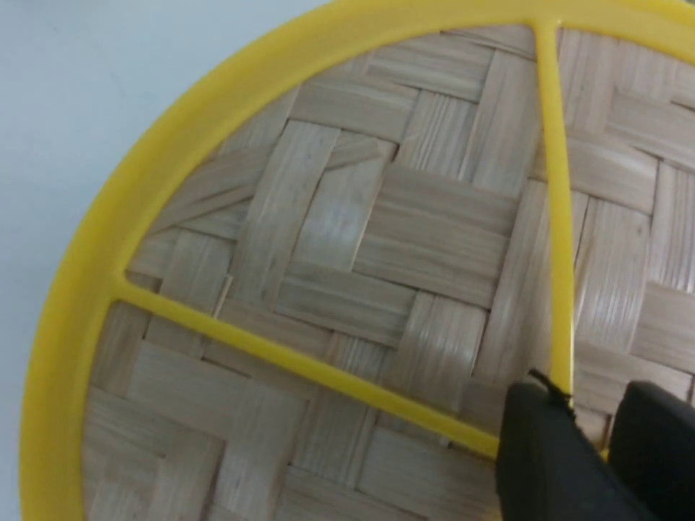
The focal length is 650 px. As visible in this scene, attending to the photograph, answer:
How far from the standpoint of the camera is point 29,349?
32.7 centimetres

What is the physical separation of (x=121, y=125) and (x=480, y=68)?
259 millimetres

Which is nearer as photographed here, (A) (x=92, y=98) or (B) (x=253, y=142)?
(B) (x=253, y=142)

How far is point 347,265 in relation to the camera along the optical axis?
0.129 metres

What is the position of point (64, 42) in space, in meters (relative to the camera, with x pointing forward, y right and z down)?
(0.357, -0.155, -0.120)

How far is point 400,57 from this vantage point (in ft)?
0.466

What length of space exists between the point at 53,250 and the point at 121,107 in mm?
85

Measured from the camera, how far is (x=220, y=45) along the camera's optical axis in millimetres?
358

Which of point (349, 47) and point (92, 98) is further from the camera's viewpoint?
point (92, 98)

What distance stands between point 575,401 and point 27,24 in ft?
1.179

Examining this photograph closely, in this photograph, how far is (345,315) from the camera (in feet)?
0.420

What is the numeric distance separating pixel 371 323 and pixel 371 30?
64 millimetres

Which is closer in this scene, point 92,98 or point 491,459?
point 491,459

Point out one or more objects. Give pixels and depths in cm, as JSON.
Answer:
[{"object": "lid", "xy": [425, 239], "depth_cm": 12.9}]

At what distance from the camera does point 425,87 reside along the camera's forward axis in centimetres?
13.9

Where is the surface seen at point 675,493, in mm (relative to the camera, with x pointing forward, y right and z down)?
(93, 46, 33)

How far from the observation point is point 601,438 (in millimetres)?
116

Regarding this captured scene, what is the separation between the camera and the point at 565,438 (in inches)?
3.79
